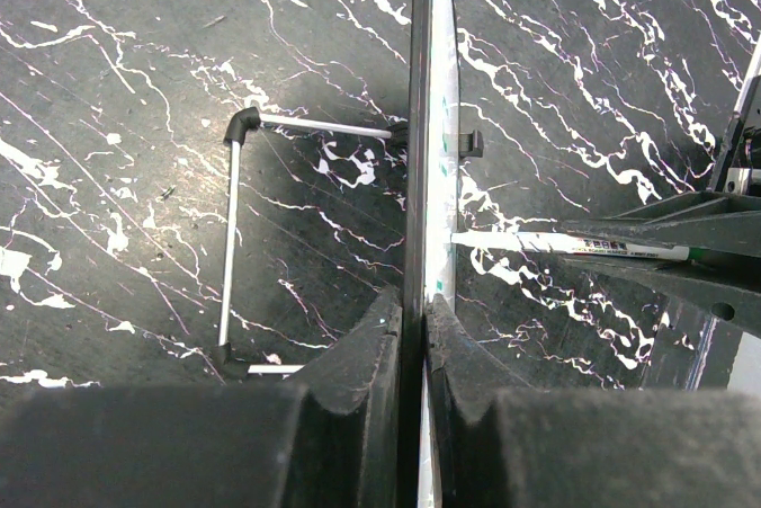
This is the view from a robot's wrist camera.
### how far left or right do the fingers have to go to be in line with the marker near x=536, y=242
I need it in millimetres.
That's 63 millimetres right.

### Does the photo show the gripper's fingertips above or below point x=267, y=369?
In the photo, the gripper's fingertips are above point x=267, y=369.

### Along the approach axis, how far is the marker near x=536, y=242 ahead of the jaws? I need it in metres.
I'd say 0.08 metres.

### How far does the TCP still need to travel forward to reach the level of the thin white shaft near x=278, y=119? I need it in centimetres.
17 centimetres or so.

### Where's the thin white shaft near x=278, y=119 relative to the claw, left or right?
Left, that's it.

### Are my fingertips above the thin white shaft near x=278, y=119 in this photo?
No.

